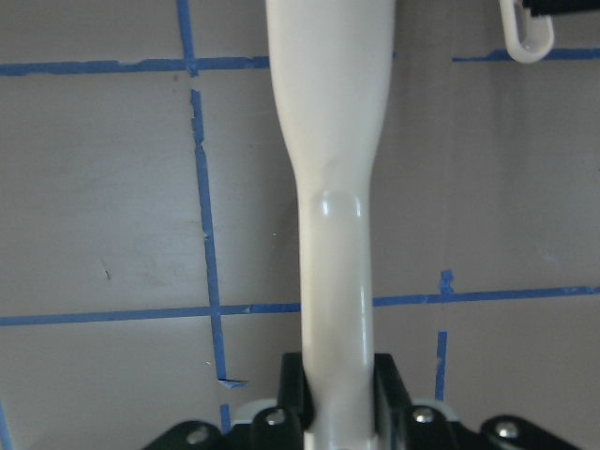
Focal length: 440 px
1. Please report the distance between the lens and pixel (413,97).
It's 40.4 centimeters away.
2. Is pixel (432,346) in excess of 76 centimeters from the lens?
No
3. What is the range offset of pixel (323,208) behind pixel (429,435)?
Pixel (323,208) sits 4.0 centimeters further back.
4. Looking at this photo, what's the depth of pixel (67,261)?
It's roughly 42.3 centimeters from the lens.
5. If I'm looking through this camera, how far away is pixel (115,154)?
Close to 40.1 centimeters.
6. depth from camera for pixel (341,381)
Roughly 14.1 centimeters.
